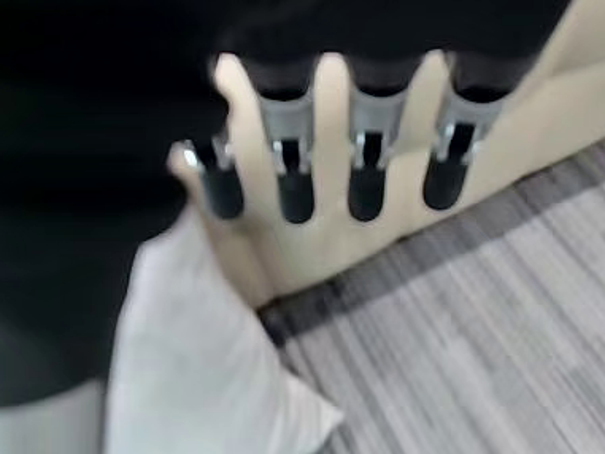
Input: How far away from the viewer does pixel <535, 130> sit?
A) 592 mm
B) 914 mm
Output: A
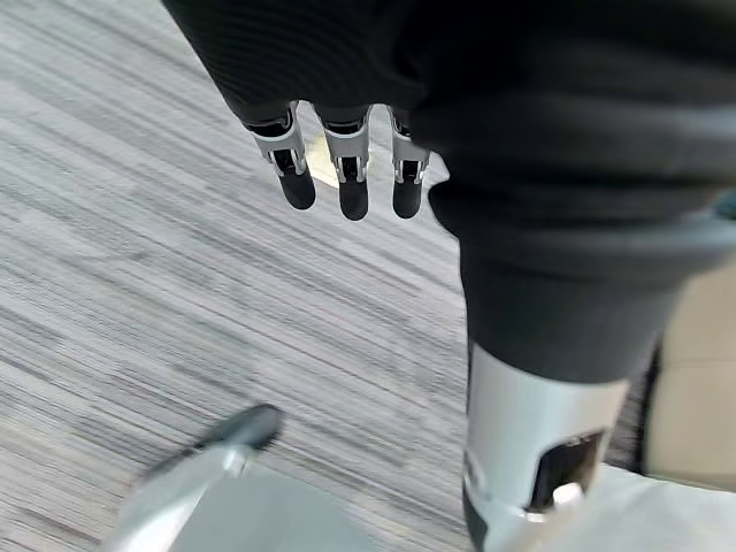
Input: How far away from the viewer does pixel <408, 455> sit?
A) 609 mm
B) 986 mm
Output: A
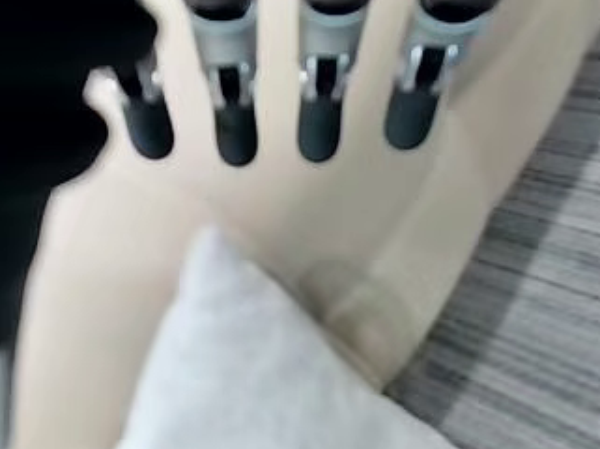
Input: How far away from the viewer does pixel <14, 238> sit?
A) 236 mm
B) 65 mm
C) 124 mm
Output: B
